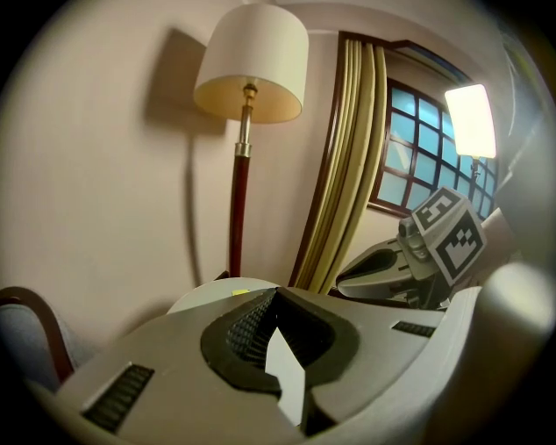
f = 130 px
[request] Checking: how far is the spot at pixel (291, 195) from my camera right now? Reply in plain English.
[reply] Approximately 79.8 cm.
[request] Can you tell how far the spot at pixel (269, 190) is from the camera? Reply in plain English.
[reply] 83.1 cm, roughly.
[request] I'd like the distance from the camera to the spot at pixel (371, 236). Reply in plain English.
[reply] Roughly 96.2 cm.
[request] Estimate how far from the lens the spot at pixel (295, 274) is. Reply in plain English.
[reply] Maybe 91.7 cm.
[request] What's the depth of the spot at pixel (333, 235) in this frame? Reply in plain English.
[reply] Roughly 79.1 cm.
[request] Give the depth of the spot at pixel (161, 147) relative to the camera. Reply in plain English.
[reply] 37.5 cm or so.
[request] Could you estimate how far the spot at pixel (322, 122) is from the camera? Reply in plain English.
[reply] It's about 63.0 cm away.
